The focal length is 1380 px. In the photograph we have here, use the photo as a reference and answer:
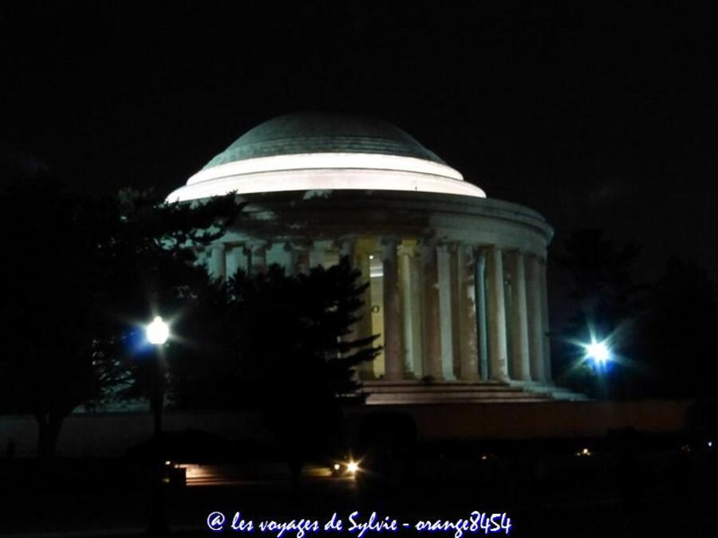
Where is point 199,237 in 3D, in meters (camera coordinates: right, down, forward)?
(-7.25, -1.41, 62.78)

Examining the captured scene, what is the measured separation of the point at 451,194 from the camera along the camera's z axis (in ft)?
249

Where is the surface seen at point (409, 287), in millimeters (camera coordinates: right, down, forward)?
(2824, 1023, 77188)

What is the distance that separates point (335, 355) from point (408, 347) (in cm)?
636

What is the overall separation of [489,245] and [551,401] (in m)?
11.2

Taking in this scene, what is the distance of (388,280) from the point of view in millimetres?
74188

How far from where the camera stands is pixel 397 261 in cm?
7600

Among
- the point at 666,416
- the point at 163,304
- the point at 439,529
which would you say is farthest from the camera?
the point at 666,416

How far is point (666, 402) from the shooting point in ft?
239

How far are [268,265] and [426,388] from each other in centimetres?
1093

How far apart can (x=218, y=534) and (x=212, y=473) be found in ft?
68.8

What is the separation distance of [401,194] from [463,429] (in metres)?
14.0

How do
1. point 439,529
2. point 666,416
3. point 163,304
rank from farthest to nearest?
point 666,416
point 163,304
point 439,529

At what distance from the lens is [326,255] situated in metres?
75.1

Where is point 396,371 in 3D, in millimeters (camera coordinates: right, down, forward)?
(1976, 5481, 73750)

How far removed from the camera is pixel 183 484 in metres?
47.3

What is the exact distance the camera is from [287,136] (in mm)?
79750

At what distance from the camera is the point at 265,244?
74.4m

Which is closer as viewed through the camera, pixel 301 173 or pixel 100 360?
pixel 100 360

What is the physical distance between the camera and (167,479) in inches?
1906

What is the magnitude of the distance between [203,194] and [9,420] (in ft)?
72.6

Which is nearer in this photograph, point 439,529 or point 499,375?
point 439,529

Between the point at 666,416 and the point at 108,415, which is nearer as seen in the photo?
the point at 108,415
